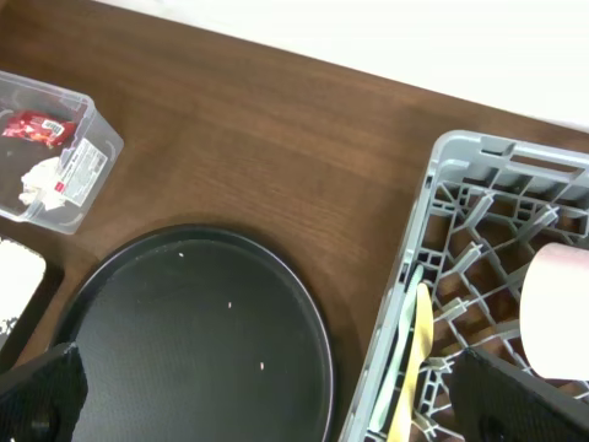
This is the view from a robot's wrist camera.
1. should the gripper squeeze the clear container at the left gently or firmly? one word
Gently
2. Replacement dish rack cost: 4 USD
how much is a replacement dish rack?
4 USD
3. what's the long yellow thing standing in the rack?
It looks like a yellow plastic utensil, probably a spoon.
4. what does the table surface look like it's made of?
It looks like brown wood or a wood-grain laminate.
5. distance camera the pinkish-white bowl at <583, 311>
about 329 millimetres
